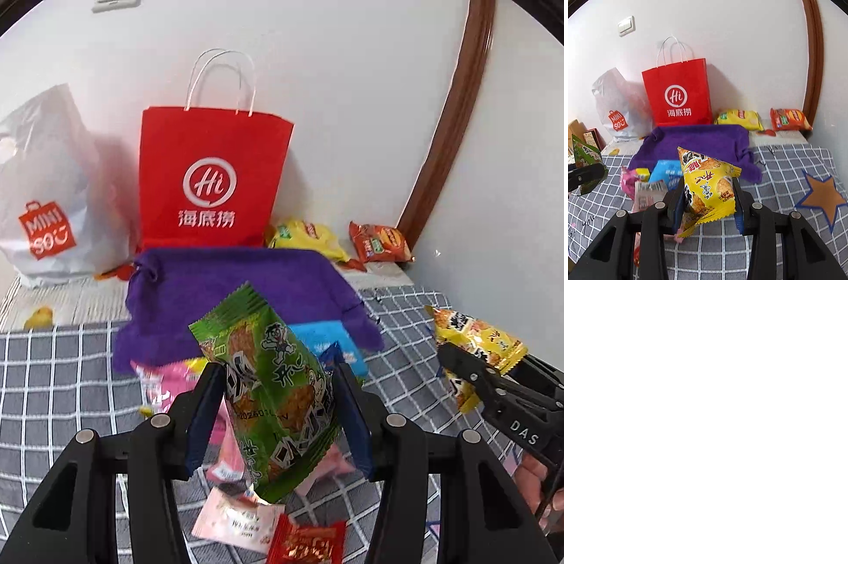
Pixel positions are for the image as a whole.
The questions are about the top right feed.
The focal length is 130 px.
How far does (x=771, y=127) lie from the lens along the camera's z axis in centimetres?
51.2

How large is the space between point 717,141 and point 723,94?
21.6cm

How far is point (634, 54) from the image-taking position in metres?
0.42

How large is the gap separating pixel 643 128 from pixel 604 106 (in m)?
0.20

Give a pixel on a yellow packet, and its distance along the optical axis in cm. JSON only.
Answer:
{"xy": [710, 189], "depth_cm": 8.3}

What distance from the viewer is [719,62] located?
0.45 meters

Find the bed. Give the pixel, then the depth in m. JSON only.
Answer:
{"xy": [803, 163], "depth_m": 0.317}

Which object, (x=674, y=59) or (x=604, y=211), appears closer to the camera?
(x=604, y=211)

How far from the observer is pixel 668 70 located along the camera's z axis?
0.39 meters

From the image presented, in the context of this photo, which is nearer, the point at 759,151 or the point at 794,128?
the point at 759,151

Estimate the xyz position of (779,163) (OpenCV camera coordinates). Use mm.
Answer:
(201, 64, 333)

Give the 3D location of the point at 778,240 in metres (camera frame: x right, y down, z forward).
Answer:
(0.131, 0.185, 0.166)

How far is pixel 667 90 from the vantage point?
42.9 centimetres

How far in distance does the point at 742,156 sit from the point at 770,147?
122 mm

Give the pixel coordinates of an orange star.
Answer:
(822, 198)

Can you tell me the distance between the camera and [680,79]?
401 mm

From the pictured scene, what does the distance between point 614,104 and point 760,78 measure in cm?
59.2

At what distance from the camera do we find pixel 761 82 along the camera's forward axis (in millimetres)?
487

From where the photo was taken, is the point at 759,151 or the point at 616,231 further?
the point at 759,151

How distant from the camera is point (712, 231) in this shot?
0.21m
